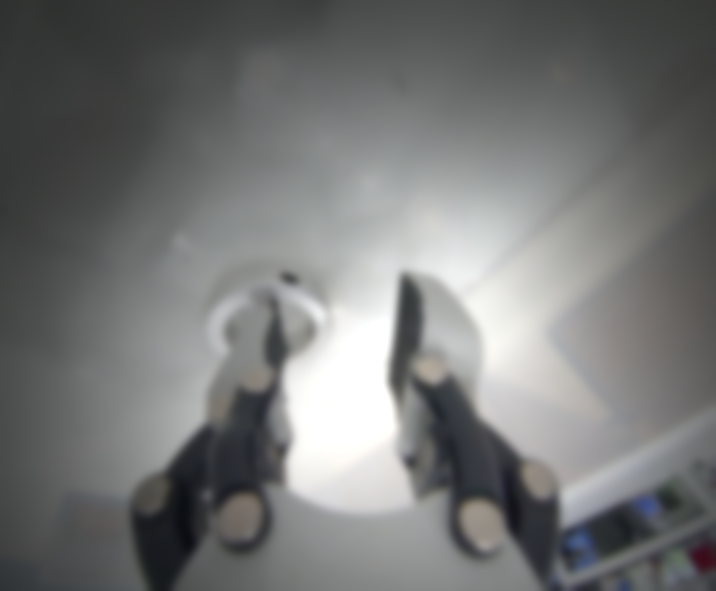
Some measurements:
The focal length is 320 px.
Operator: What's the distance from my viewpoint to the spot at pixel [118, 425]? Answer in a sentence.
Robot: I'd estimate 6.8in.
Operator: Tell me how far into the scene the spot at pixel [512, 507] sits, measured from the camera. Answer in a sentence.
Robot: It's roughly 2.5in from the lens.
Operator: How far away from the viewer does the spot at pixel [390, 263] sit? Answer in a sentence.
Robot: The camera is 5.6in from the spot at pixel [390, 263].
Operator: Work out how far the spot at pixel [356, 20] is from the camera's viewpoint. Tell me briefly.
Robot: About 3.4in from the camera.
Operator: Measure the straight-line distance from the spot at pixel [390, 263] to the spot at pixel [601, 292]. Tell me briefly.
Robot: Somewhere around 5.7in.
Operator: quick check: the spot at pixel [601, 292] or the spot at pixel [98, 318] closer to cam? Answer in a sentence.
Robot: The spot at pixel [98, 318] is nearer.
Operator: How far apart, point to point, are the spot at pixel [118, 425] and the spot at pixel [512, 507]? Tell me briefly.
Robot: Around 7.8in.
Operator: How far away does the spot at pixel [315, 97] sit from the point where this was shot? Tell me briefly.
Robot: Approximately 3.7in.
